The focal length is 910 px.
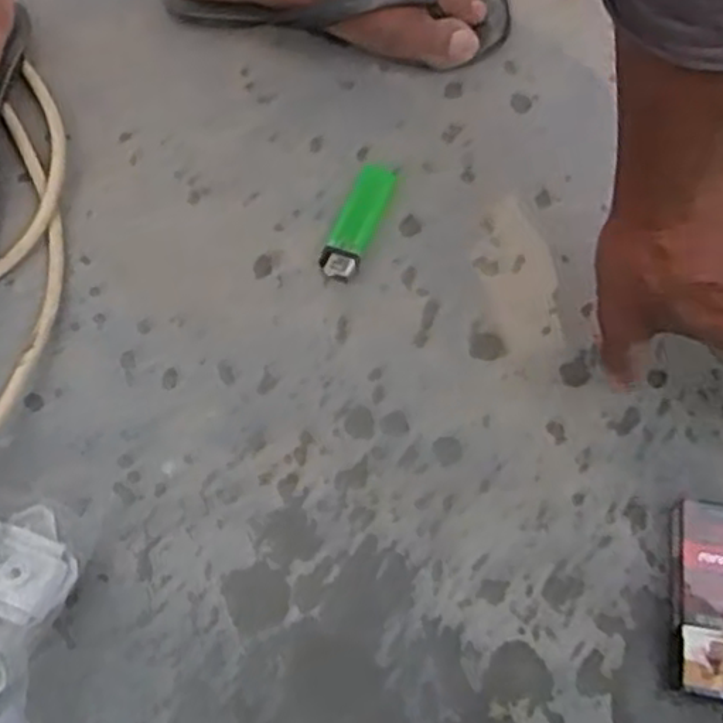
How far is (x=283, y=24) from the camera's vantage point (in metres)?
0.631

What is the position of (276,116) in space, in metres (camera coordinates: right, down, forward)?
(-0.058, -0.168, 0.610)

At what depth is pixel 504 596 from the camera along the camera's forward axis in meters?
0.498

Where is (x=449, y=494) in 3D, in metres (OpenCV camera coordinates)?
(0.049, 0.073, 0.521)

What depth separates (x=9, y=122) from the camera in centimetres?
60.4

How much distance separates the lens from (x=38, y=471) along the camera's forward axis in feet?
1.725

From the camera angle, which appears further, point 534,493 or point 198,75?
point 198,75

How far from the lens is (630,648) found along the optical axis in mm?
488

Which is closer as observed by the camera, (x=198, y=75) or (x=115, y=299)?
(x=115, y=299)

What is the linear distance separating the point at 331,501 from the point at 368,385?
7.1cm

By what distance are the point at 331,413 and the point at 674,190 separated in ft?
0.774

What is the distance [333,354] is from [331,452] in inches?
2.30

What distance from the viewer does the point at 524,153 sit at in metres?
0.597

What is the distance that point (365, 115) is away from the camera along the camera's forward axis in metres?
0.613

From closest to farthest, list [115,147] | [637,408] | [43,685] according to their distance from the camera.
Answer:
[43,685] < [637,408] < [115,147]

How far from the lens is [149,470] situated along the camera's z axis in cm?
52.8

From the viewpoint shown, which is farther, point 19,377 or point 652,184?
point 19,377

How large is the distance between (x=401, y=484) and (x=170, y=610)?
141 mm

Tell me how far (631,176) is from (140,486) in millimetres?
315

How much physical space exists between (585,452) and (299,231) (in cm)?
21.9

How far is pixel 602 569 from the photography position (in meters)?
0.502

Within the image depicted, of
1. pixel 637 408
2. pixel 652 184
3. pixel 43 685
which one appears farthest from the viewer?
pixel 637 408

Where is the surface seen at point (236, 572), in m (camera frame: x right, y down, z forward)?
(-0.068, 0.113, 0.506)
